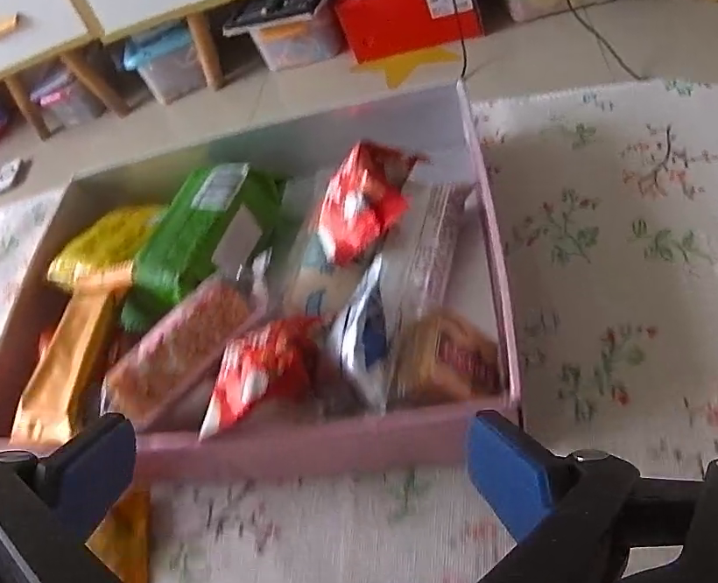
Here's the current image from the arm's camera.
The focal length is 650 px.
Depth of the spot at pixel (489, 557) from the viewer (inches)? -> 8.8 in
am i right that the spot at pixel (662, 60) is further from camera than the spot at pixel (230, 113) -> no
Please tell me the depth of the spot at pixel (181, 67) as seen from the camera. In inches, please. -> 46.0 in
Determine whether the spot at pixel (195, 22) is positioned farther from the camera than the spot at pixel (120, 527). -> yes
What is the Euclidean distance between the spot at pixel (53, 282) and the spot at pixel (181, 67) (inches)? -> 36.9 in
